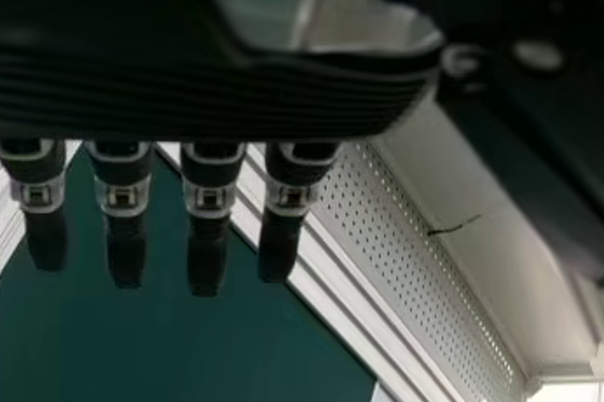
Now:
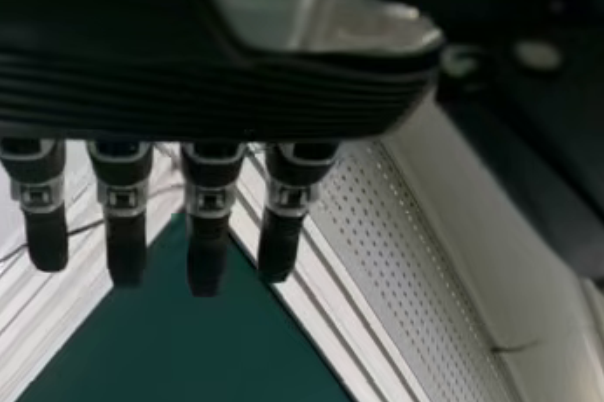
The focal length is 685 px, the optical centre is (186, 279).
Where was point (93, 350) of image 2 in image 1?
[25, 284]
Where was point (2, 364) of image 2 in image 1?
out of view
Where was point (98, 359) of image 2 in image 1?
[32, 292]
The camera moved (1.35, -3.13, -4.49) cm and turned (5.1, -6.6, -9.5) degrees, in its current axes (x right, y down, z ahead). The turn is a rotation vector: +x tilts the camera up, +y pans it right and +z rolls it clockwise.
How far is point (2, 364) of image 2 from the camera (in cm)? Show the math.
Match in image 1: out of view, so can't triangulate
Depth by eye: about 66.0 cm
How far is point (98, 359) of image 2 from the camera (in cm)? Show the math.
Match in image 1: (32, 292)
Lens distortion: small
Without the rotation = (32, 292) rotated by (-5.1, 6.6, 9.5) degrees = (107, 333)
Parallax in y = 333 - 359 = -26 px
Pixels from centre = 333 - 279 = 54 px
Depth = (focal length * move down - pixels from centre * move ahead) / parallax = (685 * (-3.13) - 54 * (-4.49)) / (-26) = (-2144.05 - (-242.46)) / (-26) = -1901.59 / (-26) = 73.1 cm
